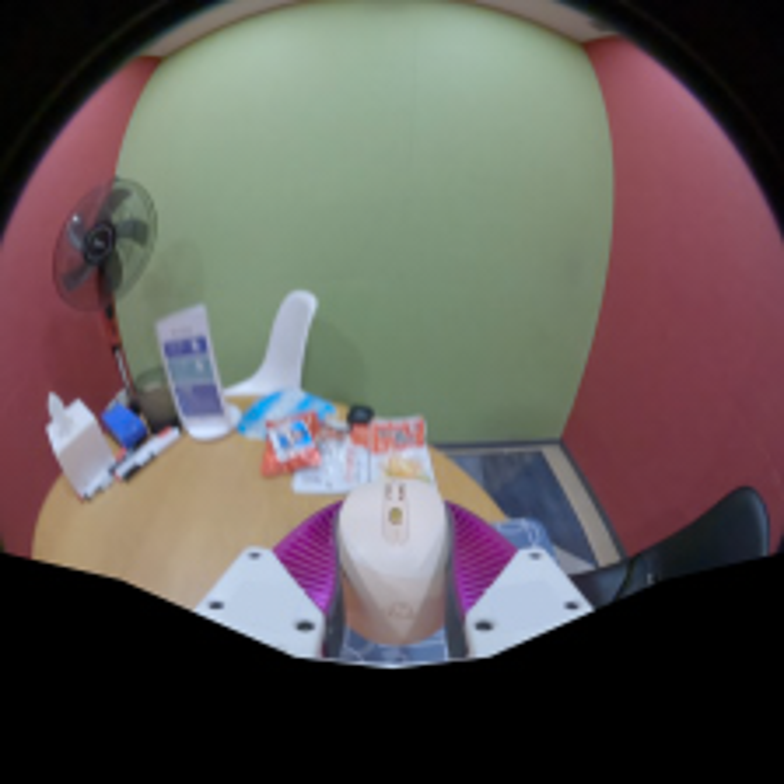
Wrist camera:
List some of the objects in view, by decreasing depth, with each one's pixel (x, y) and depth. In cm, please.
1. white chair: [285, 355]; 90.9 cm
2. blue plastic packet: [281, 404]; 53.1 cm
3. small black round object: [358, 414]; 49.1 cm
4. orange snack packet: [288, 442]; 40.2 cm
5. marker pen: [155, 446]; 38.0 cm
6. white sign stand: [183, 341]; 37.1 cm

